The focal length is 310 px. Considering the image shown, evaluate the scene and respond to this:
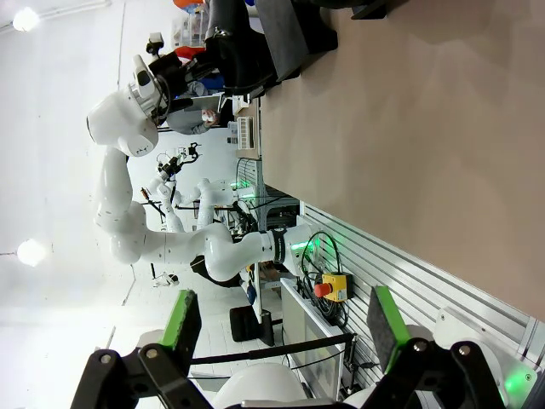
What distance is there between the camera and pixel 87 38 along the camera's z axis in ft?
14.235

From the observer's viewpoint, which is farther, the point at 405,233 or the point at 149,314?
the point at 149,314

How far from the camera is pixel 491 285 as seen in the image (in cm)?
25.8

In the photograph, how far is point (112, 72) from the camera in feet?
15.020

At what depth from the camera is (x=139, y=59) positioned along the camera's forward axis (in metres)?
0.518

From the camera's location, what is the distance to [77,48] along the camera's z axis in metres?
4.299

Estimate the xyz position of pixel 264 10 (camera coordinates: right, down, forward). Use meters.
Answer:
(-0.022, -0.486, 0.638)

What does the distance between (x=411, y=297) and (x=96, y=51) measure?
6.055 m

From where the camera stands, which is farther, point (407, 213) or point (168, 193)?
point (168, 193)

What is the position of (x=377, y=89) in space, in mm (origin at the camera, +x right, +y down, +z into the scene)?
(161, -189, 433)

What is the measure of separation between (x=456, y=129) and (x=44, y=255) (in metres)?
5.989

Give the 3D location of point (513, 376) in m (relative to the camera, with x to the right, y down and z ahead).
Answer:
(0.346, 0.239, 0.299)

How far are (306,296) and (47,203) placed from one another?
17.040ft

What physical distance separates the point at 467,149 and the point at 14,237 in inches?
246.17

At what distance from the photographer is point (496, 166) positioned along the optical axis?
0.246 metres

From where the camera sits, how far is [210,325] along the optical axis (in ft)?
11.659

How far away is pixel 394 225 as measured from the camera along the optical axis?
1.411ft

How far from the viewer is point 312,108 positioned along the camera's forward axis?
0.696m

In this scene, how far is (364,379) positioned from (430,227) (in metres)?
0.633

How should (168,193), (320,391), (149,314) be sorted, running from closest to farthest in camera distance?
(320,391) → (168,193) → (149,314)

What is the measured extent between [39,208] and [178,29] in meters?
4.138

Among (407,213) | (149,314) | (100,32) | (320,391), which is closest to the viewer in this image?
(407,213)

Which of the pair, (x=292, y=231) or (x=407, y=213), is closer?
(x=407, y=213)
